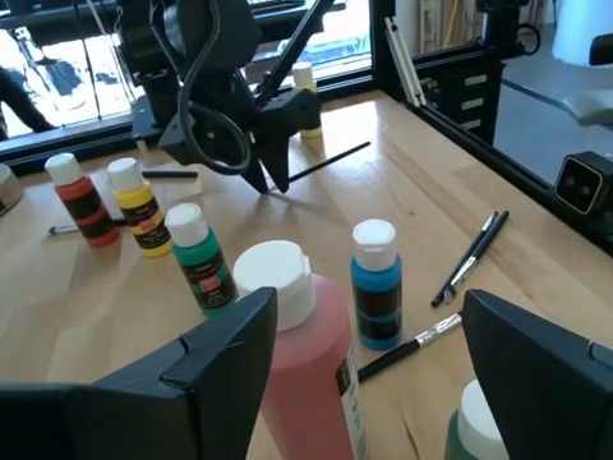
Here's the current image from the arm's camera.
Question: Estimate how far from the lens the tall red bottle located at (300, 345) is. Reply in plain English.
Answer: Relative to the camera, the tall red bottle located at (300, 345) sits at a depth of 14.9 cm.

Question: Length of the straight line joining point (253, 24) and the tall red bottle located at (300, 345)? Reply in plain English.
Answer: Going straight from point (253, 24) to the tall red bottle located at (300, 345) covers 28.1 cm.

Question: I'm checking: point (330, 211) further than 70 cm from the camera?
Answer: no

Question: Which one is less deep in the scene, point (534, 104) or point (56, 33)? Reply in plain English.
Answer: Weighing point (534, 104) against point (56, 33) for camera distance, the nearer is point (56, 33).

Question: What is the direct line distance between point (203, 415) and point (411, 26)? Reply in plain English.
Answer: The distance from point (203, 415) to point (411, 26) is 370.2 cm.

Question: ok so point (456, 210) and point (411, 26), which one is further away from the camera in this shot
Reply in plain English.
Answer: Of point (456, 210) and point (411, 26), the one farther from the camera is point (411, 26).

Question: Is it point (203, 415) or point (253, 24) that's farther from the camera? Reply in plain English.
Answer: Depth comparison of point (203, 415) and point (253, 24): the farther is point (253, 24).

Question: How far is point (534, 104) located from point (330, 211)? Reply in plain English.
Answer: The direct distance between point (534, 104) and point (330, 211) works out to 259.2 cm.

